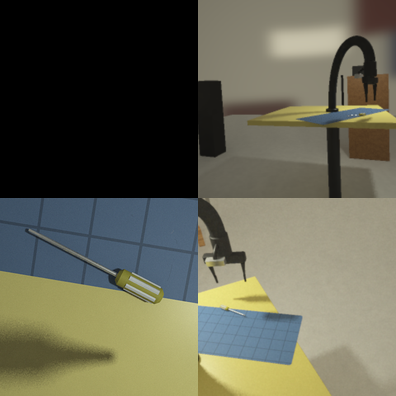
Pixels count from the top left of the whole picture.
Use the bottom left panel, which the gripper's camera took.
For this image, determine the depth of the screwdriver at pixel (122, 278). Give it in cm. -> Approximately 19.4 cm.
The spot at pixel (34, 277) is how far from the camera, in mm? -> 216 mm or so.
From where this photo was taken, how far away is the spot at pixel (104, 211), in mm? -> 207 mm, roughly.
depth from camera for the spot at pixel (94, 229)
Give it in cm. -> 20.9 cm or so.
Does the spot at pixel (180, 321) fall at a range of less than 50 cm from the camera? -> Yes
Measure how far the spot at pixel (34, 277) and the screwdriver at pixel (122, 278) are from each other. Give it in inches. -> Looks like 3.1 in.
